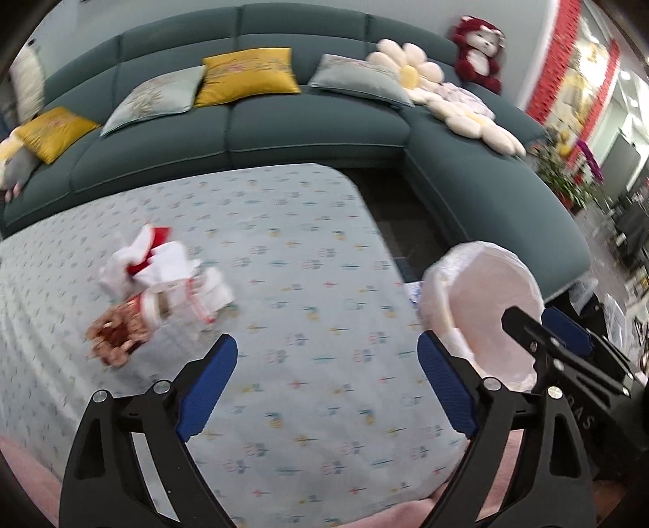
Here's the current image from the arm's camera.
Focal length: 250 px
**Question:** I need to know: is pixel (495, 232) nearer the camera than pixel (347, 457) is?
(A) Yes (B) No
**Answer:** B

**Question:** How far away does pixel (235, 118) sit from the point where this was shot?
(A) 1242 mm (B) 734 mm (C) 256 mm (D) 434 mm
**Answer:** B

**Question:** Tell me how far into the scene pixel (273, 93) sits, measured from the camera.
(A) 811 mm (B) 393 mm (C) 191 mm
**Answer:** A

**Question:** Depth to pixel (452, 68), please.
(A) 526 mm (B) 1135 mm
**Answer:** B

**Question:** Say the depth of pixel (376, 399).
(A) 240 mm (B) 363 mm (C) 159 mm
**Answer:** A

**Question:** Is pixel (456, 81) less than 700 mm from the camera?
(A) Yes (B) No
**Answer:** B

